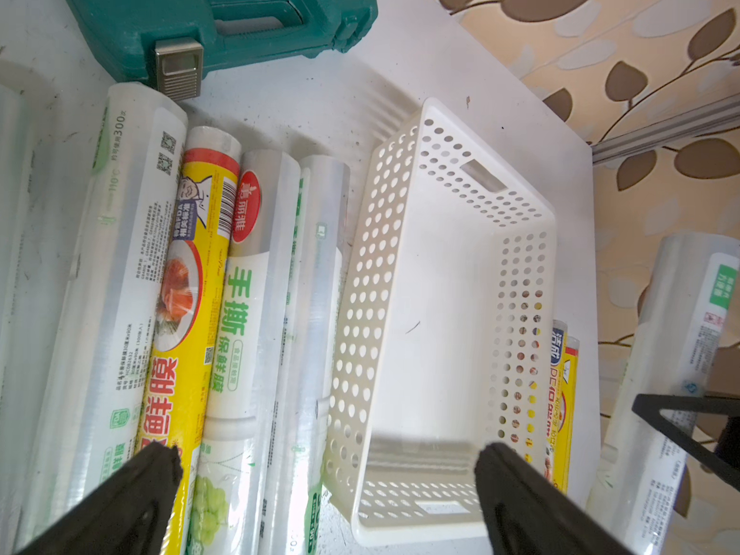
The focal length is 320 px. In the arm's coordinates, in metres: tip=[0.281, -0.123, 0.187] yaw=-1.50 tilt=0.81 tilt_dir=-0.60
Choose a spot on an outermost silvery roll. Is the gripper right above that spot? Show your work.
Outermost silvery roll: pixel (98, 369)
Where the gripper would land: (208, 382)
Offset right in the image ≈ -0.062 m
Offset up in the image ≈ 0.014 m
Image right, in the arm's axes = (cos(yaw), sin(yaw)) = (cos(-1.50), sin(-1.50)) = (0.071, -0.997)
Image up, in the arm's axes = (-sin(yaw), cos(yaw)) = (0.997, 0.071)
Move = offset right * image right + offset up * image up = -0.062 * (0.071, -0.997) + 0.014 * (0.997, 0.071) = (0.010, 0.063) m
Goal = tip + move = (0.281, -0.123) + (0.010, 0.063) = (0.291, -0.060) m
Length of the move = sqrt(0.010^2 + 0.063^2) = 0.064 m
Lined up (within 0.02 m)? 0.064 >= 0.02, so no
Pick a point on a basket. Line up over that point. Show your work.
Basket: pixel (445, 309)
Where the gripper would land: (208, 382)
Offset right in the image ≈ 0.280 m
Offset up in the image ≈ 0.052 m
Image right, in the arm's axes = (cos(yaw), sin(yaw)) = (cos(-1.50), sin(-1.50)) = (0.071, -0.997)
Image up, in the arm's axes = (-sin(yaw), cos(yaw)) = (0.997, 0.071)
Move = offset right * image right + offset up * image up = 0.280 * (0.071, -0.997) + 0.052 * (0.997, 0.071) = (0.072, -0.275) m
Goal = tip + move = (0.281, -0.123) + (0.072, -0.275) = (0.353, -0.398) m
Length of the move = sqrt(0.072^2 + (-0.275)^2) = 0.284 m
Lined up to begin with (within 0.02 m)? 0.284 >= 0.02, so no
